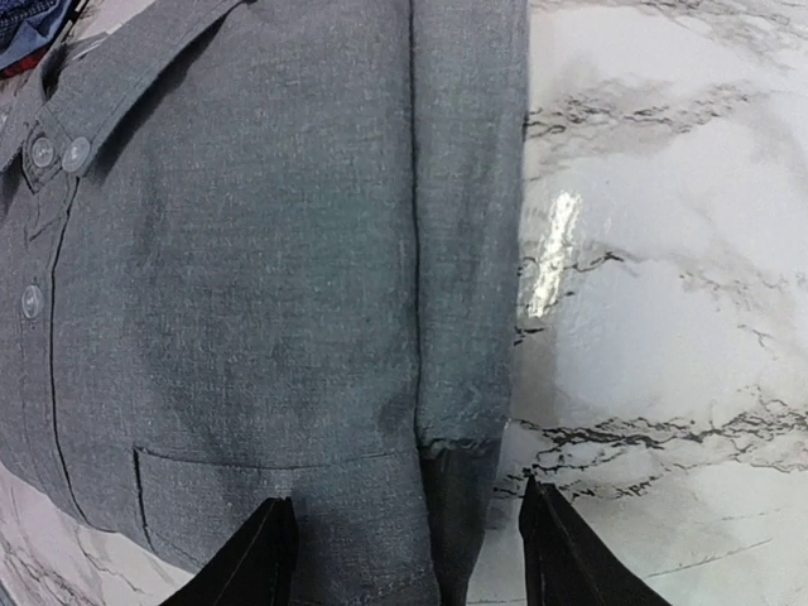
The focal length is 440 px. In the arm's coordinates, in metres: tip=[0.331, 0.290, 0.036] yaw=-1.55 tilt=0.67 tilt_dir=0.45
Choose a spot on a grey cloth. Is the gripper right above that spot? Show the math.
Grey cloth: pixel (259, 246)
Spot straight below the gripper: (405, 512)
Gap right in the image: about -0.036 m
Gap up in the image: about 0.069 m
Image right, in the arm's axes = (cos(yaw), sin(yaw)) = (cos(-1.55), sin(-1.55)) = (0.021, -1.000)
Image up, in the arm's axes = (-sin(yaw), cos(yaw)) = (1.000, 0.021)
Move = gap right * image right + gap up * image up = -0.036 * (0.021, -1.000) + 0.069 * (1.000, 0.021) = (0.068, 0.037) m
Target = tip + move = (0.331, 0.290) + (0.068, 0.037) = (0.399, 0.327) m
Distance to move = sqrt(0.068^2 + 0.037^2) = 0.077 m
Lined up (within 0.02 m)? 0.077 >= 0.02, so no
